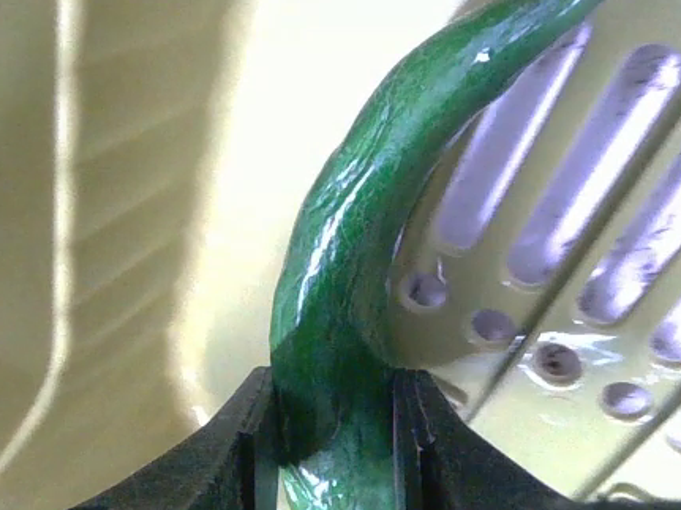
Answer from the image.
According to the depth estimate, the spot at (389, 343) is 14 cm from the camera.
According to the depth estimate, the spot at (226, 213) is 16 cm from the camera.
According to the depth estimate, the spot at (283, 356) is 13 cm from the camera.
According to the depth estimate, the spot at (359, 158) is 11 cm from the camera.
